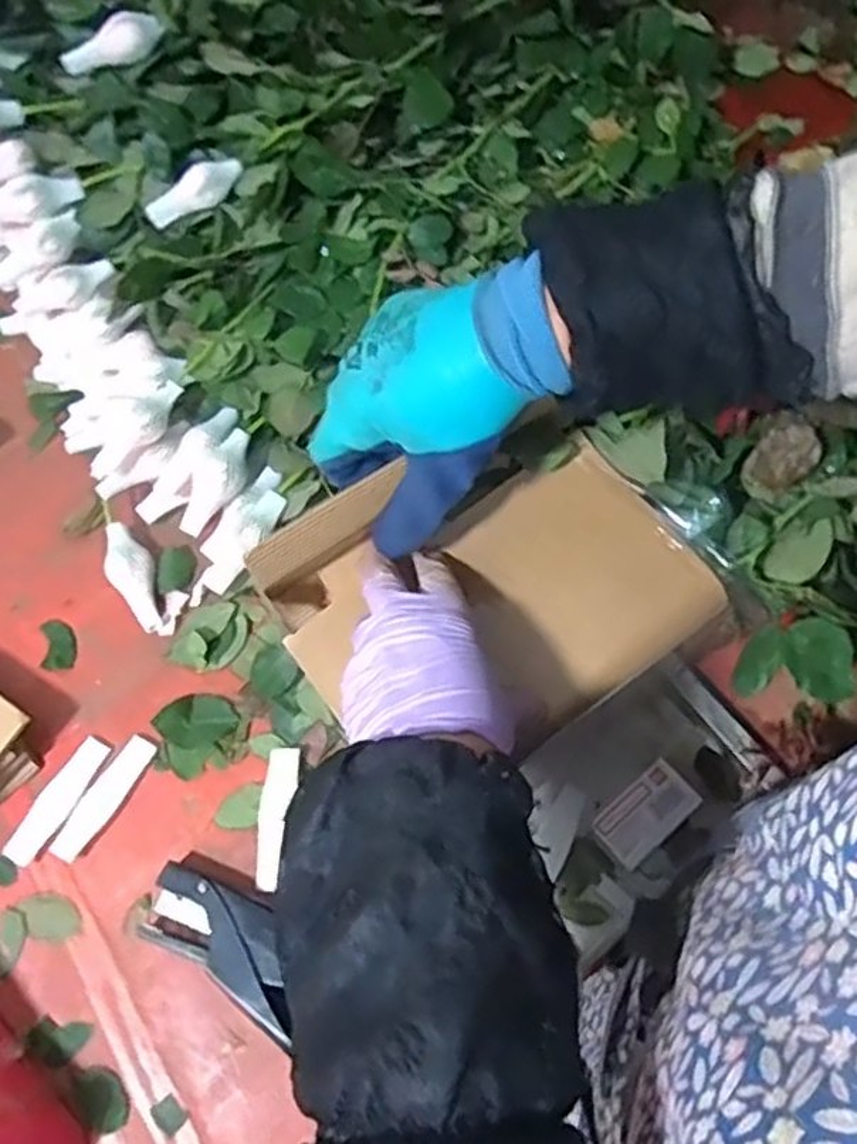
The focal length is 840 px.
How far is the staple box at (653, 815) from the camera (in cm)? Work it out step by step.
Opposite edges: (605, 852), (683, 778)
Actual span ≈ 6.9 cm
Span in pixels = sqrt((683 - 605)^2 + (852 - 778)^2) = 108 px
Distance from the camera = focal length * actual span / span in pixels = 840 * 6.9 / 108 = 53.7 cm
